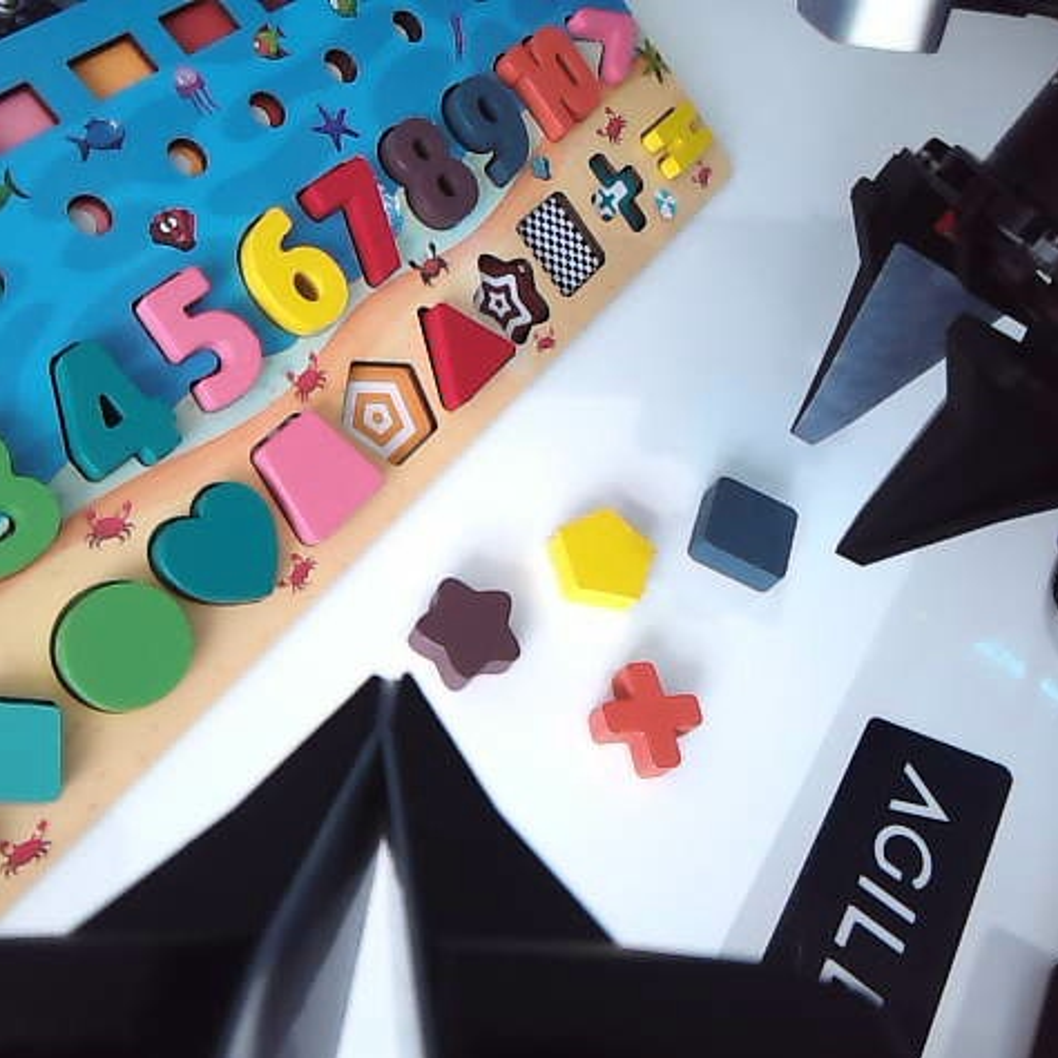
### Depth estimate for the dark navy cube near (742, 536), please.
36.2cm

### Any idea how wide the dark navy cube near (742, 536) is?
3.6cm

